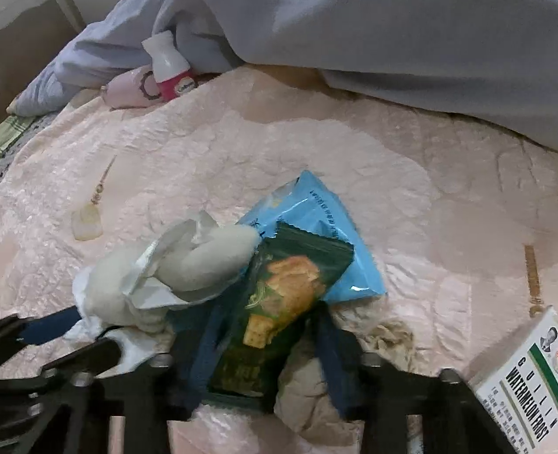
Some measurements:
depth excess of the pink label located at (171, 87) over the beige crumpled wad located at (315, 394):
19.9 cm
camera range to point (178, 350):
7.8 cm
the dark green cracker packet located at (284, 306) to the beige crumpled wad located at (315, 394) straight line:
3.6 cm
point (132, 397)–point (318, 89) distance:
26.5 cm
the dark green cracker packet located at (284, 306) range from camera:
9.5 cm
